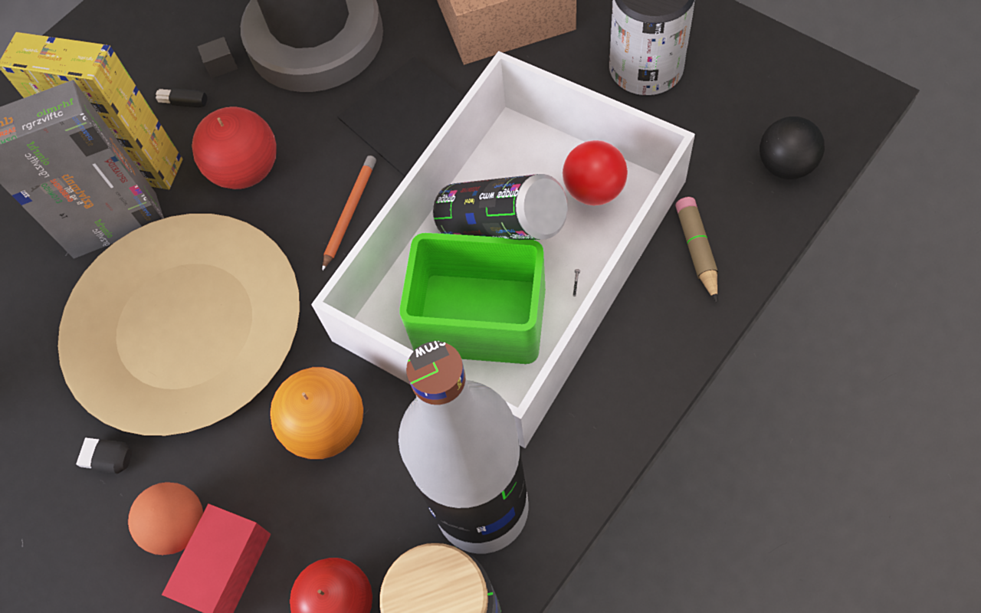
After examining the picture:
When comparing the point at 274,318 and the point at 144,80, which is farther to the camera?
the point at 144,80

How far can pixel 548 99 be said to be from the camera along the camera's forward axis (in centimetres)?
88.8

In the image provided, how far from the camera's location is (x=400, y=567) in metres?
0.643

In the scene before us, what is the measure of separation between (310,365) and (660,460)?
0.730 metres

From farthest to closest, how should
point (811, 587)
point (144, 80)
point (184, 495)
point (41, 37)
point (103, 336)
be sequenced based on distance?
point (811, 587)
point (144, 80)
point (103, 336)
point (41, 37)
point (184, 495)

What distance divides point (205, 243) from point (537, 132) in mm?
335

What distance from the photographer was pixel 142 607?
2.475ft

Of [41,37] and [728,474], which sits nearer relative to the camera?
[41,37]

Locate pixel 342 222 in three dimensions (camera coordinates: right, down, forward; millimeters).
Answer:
(-139, -79, 887)

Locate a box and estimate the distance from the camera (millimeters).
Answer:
[102,90], 795 millimeters

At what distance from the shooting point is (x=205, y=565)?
72.5 centimetres

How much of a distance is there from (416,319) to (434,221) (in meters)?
0.123

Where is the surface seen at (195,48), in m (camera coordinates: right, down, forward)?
(-0.315, -0.275, 1.008)

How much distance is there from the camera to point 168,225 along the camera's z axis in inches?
35.14

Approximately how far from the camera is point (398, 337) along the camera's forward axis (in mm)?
838

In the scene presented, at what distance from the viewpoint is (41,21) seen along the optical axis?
189.7 centimetres

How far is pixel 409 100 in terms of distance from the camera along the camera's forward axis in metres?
0.951

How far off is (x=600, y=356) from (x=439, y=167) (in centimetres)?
22.7

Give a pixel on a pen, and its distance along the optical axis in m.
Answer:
(349,210), 0.893 m
